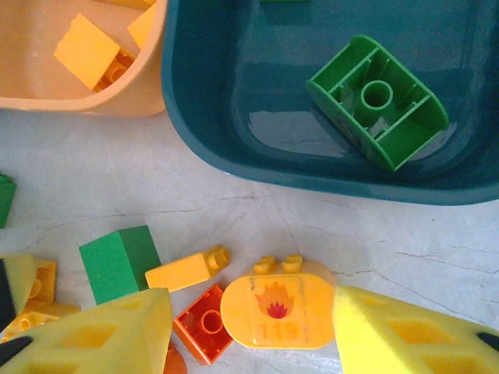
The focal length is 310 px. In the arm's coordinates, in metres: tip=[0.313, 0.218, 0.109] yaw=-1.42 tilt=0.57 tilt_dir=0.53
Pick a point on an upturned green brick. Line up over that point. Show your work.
Upturned green brick: at (378, 102)
Spot straight below the gripper: (282, 261)
Error right in the image ~ 0.048 m
Error up in the image ~ 0.078 m
Image right, in the arm's axes = (cos(yaw), sin(yaw)) = (cos(-1.42), sin(-1.42)) = (0.150, -0.989)
Image up, in the arm's axes = (-sin(yaw), cos(yaw)) = (0.989, 0.150)
Move = error right * image right + error up * image up = 0.048 * (0.150, -0.989) + 0.078 * (0.989, 0.150) = (0.084, -0.036) m
Target = tip + move = (0.313, 0.218) + (0.084, -0.036) = (0.397, 0.182) m
Length of the move = sqrt(0.084**2 + (-0.036)**2) = 0.091 m
Lined up to begin with (within 0.02 m)? 0.091 >= 0.02, so no
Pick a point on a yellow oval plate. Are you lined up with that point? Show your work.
Yellow oval plate: at (277, 312)
Spot straight below the gripper: (282, 261)
Error right in the image ~ -0.003 m
Error up in the image ~ -0.025 m
Image right, in the arm's axes = (cos(yaw), sin(yaw)) = (cos(-1.42), sin(-1.42)) = (0.150, -0.989)
Image up, in the arm's axes = (-sin(yaw), cos(yaw)) = (0.989, 0.150)
Move = error right * image right + error up * image up = -0.003 * (0.150, -0.989) + (-0.025) * (0.989, 0.150) = (-0.025, -0.001) m
Target = tip + move = (0.313, 0.218) + (-0.025, -0.001) = (0.288, 0.217) m
Length of the move = sqrt((-0.025)**2 + (-0.001)**2) = 0.025 m
Lined up (within 0.02 m)? 0.025 >= 0.02, so no
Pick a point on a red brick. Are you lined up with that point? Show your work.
Red brick: at (204, 322)
Spot straight below the gripper: (282, 261)
Error right in the image ~ -0.047 m
Error up in the image ~ -0.038 m
Image right, in the arm's axes = (cos(yaw), sin(yaw)) = (cos(-1.42), sin(-1.42)) = (0.150, -0.989)
Image up, in the arm's axes = (-sin(yaw), cos(yaw)) = (0.989, 0.150)
Move = error right * image right + error up * image up = -0.047 * (0.150, -0.989) + (-0.038) * (0.989, 0.150) = (-0.045, 0.041) m
Target = tip + move = (0.313, 0.218) + (-0.045, 0.041) = (0.268, 0.259) m
Length of the move = sqrt((-0.045)**2 + 0.041**2) = 0.061 m
Lined up (within 0.02 m)? 0.061 >= 0.02, so no
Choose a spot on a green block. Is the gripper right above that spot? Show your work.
Green block: at (119, 261)
Spot straight below the gripper: (282, 261)
Error right in the image ~ -0.096 m
Error up in the image ~ -0.002 m
Image right, in the arm's axes = (cos(yaw), sin(yaw)) = (cos(-1.42), sin(-1.42)) = (0.150, -0.989)
Image up, in the arm's axes = (-sin(yaw), cos(yaw)) = (0.989, 0.150)
Move = error right * image right + error up * image up = -0.096 * (0.150, -0.989) + (-0.002) * (0.989, 0.150) = (-0.016, 0.095) m
Target = tip + move = (0.313, 0.218) + (-0.016, 0.095) = (0.297, 0.313) m
Length of the move = sqrt((-0.016)**2 + 0.095**2) = 0.096 m
Lined up (within 0.02 m)? 0.096 >= 0.02, so no
